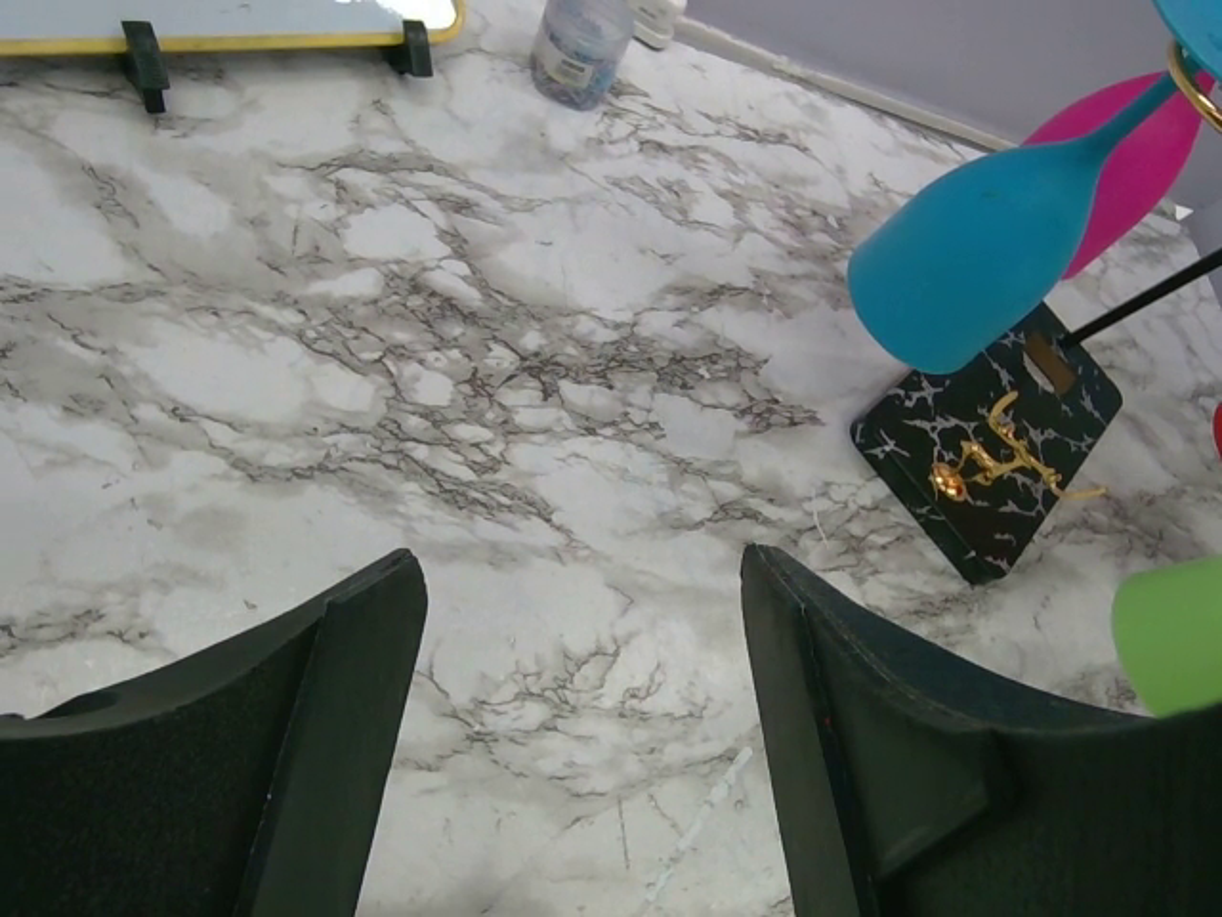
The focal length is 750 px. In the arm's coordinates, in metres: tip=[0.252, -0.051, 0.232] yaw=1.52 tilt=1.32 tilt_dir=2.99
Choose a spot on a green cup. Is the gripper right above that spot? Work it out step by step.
Green cup: at (1165, 610)
Spot straight below the gripper: (414, 700)
Error right in the image ≈ 0.308 m
Error up in the image ≈ 0.034 m
Image right, in the arm's axes = (cos(yaw), sin(yaw)) = (cos(1.52), sin(1.52)) = (0.051, 0.999)
Image up, in the arm's axes = (-sin(yaw), cos(yaw)) = (-0.999, 0.051)
Move = error right · image right + error up · image up = 0.308 · (0.051, 0.999) + 0.034 · (-0.999, 0.051) = (-0.018, 0.309) m
Goal = tip + move = (0.252, -0.051) + (-0.018, 0.309) = (0.234, 0.258) m
Distance to move = √((-0.018)² + 0.309²) = 0.310 m
Lined up (within 0.02 m)? 0.310 ≥ 0.02, so no
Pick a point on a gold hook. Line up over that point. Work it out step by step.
Gold hook: at (948, 478)
Spot straight below the gripper: (414, 700)
Error right in the image ≈ 0.328 m
Error up in the image ≈ 0.153 m
Image right, in the arm's axes = (cos(yaw), sin(yaw)) = (cos(1.52), sin(1.52)) = (0.051, 0.999)
Image up, in the arm's axes = (-sin(yaw), cos(yaw)) = (-0.999, 0.051)
Move = error right · image right + error up · image up = 0.328 · (0.051, 0.999) + 0.153 · (-0.999, 0.051) = (-0.136, 0.335) m
Goal = tip + move = (0.252, -0.051) + (-0.136, 0.335) = (0.116, 0.284) m
Distance to move = √((-0.136)² + 0.335²) = 0.362 m
Lined up before moving (within 0.02 m)? 0.362 ≥ 0.02, so no
